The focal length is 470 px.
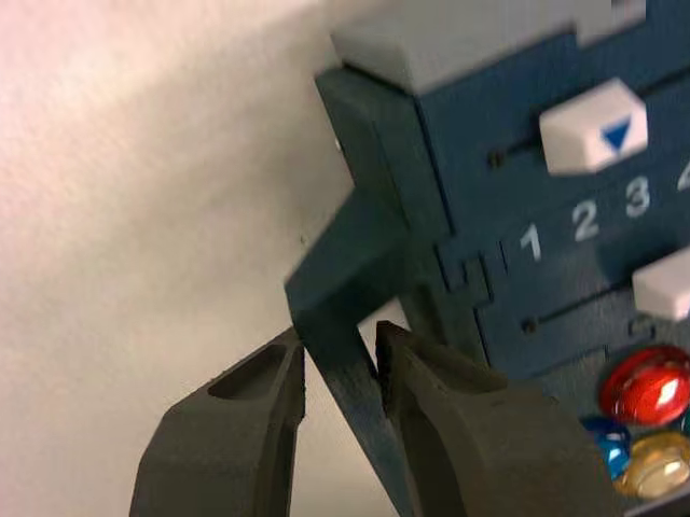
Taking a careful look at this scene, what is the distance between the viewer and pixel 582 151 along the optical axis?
0.11 m

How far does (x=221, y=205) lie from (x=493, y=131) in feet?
0.38

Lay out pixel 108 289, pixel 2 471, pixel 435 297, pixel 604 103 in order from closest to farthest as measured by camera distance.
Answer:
pixel 604 103, pixel 435 297, pixel 108 289, pixel 2 471

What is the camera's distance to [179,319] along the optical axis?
215mm

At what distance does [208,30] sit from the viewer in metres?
0.16

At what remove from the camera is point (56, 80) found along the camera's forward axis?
0.520 ft

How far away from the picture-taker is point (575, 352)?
160 mm

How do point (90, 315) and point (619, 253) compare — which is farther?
point (90, 315)

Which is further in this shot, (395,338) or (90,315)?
(90,315)

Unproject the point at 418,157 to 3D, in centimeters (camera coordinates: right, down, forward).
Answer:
(1.9, -2.6, 12.2)

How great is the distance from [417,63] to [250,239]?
11.6 centimetres

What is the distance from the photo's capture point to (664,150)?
0.13 meters

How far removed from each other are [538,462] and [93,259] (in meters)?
0.18

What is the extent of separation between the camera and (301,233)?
209 mm

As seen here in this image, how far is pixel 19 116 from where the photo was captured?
161 millimetres

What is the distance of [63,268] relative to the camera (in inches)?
7.48

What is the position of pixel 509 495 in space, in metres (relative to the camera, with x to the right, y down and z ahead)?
(0.024, 0.035, 0.071)

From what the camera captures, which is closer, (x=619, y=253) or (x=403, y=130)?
(x=403, y=130)

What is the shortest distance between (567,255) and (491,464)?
0.287 ft

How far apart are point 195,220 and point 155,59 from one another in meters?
0.06

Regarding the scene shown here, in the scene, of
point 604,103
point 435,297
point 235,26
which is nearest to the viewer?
point 604,103

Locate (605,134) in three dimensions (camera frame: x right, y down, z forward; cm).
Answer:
(6.0, -2.9, 11.2)

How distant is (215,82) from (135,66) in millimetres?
29
